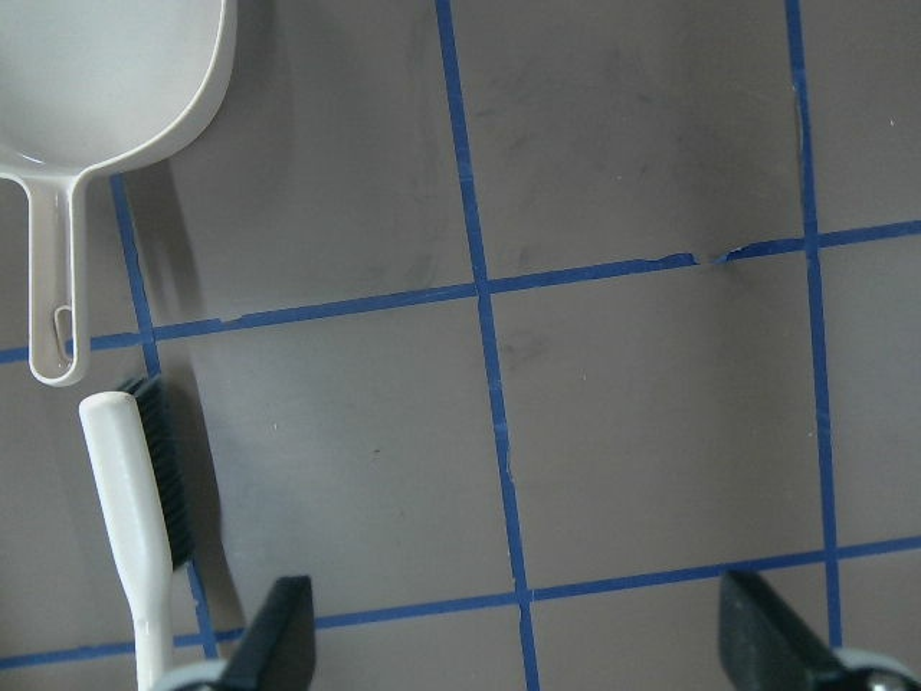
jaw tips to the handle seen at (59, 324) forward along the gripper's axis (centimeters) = 26.7
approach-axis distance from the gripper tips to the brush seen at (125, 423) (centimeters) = 27.6
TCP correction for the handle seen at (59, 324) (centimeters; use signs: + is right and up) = -26.9, 4.7
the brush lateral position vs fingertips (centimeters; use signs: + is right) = -23.5
